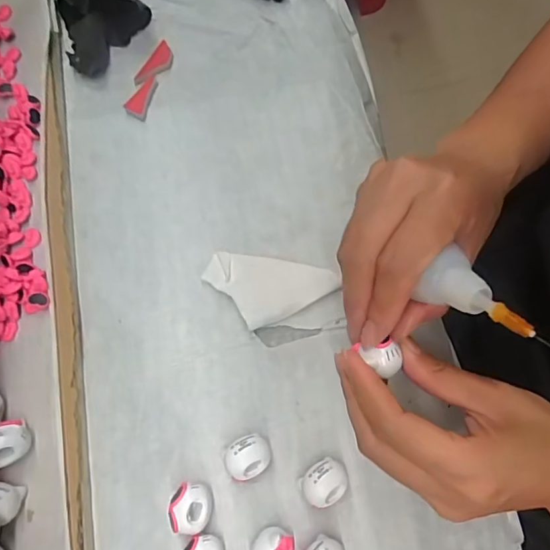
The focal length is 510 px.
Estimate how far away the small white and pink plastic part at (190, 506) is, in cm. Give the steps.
Endpoints: (190, 482), (190, 537)
Actual span ≈ 3.0 cm
Span in pixels = 537 − 482 = 55 px
Distance = focal length × actual span ÷ span in pixels = 510 × 3.0 ÷ 55 = 27.8 cm
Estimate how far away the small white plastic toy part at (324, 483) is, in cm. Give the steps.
Endpoints: (303, 497), (345, 470)
Actual span ≈ 2.7 cm
Span in pixels = √((345 − 303)² + (497 − 470)²) = 50 px
Distance = focal length × actual span ÷ span in pixels = 510 × 2.7 ÷ 50 = 27.5 cm
